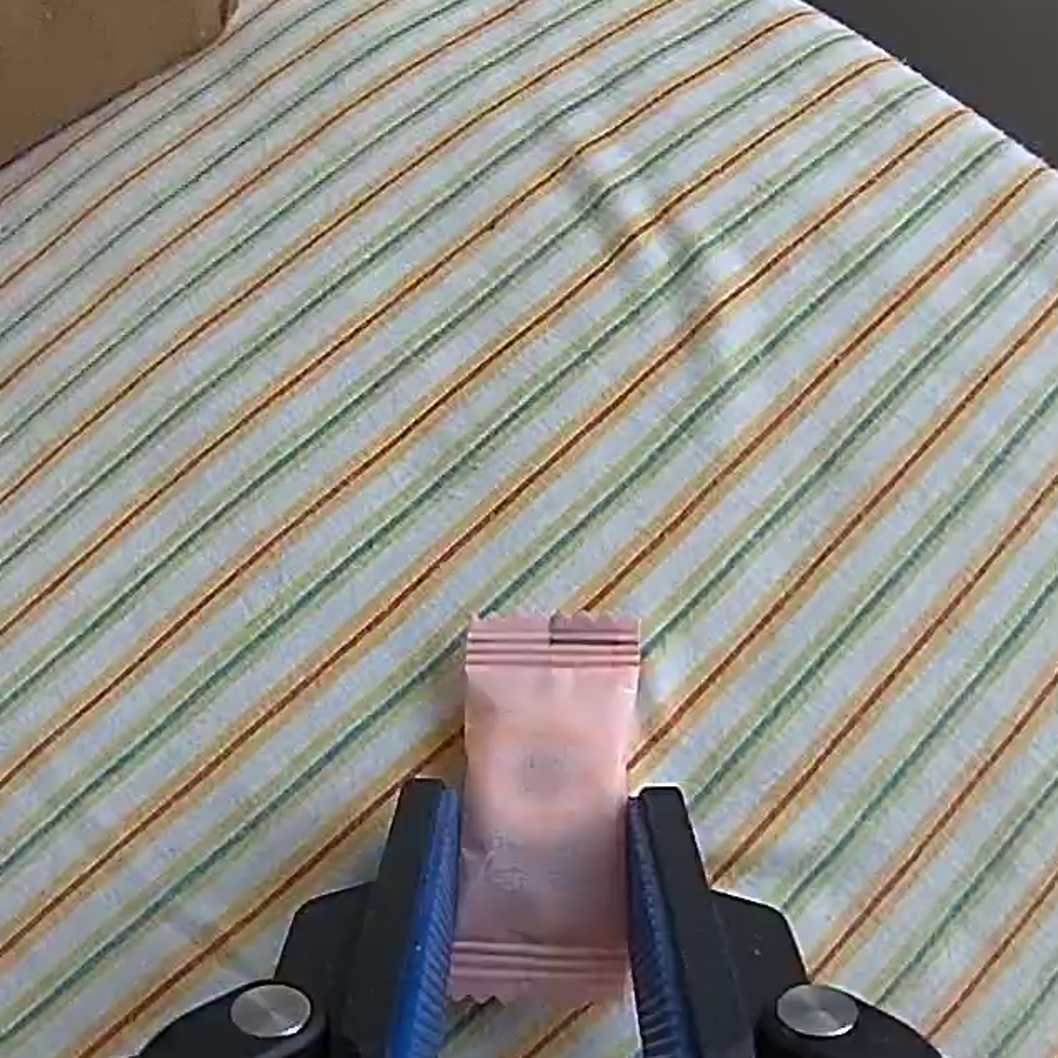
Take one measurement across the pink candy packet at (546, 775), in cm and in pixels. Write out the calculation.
Physical size ≈ 4.9 cm
Edges: (538, 1004), (552, 616)
Size in the image = √((552 - 538)² + (1004 - 616)²) = 388 px
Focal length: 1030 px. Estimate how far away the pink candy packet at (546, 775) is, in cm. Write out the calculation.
Depth = focal length · physical size / size in the image = 1030 · 4.9 / 388 = 13.0 cm
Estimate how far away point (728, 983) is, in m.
0.09
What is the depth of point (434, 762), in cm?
13.2
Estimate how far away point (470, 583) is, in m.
0.14
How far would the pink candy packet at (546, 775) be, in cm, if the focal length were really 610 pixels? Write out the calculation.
Depth = focal length · physical size / size in the image = 610 · 4.9 / 388 = 7.7 cm
